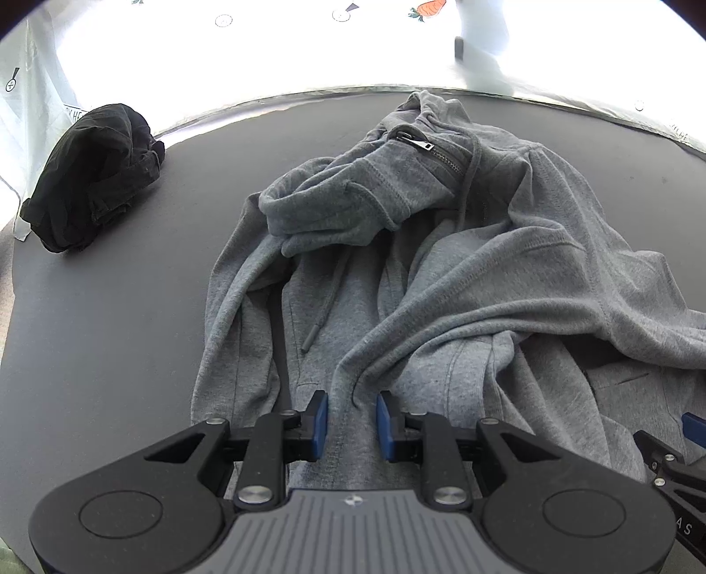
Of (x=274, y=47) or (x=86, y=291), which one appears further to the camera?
(x=274, y=47)

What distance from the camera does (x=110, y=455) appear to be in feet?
0.689

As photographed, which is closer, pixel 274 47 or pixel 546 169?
pixel 546 169

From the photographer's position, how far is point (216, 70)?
423mm

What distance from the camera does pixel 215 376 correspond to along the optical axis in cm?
19.8

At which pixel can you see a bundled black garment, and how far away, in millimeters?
(93, 177), 310 millimeters

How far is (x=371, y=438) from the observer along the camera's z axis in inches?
5.90

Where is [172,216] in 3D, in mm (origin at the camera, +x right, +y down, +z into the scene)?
(-223, -132, 355)

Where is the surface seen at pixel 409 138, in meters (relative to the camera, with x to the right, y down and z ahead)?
(0.044, -0.140, 0.222)

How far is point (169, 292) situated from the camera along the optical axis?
287 millimetres

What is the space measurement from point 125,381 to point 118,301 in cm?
10.5

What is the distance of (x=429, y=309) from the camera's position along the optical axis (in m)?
0.162

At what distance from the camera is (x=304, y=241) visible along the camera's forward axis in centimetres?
22.5

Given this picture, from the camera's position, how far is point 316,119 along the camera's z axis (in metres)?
0.431

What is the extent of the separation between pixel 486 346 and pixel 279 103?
0.558 metres

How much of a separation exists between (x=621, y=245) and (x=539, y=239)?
131 mm

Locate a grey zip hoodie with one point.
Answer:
(463, 265)

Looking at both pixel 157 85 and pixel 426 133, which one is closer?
pixel 426 133

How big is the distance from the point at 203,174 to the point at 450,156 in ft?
1.115

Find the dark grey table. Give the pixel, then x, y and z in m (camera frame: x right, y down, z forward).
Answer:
(110,331), at (-0.248, 0.009, 0.276)
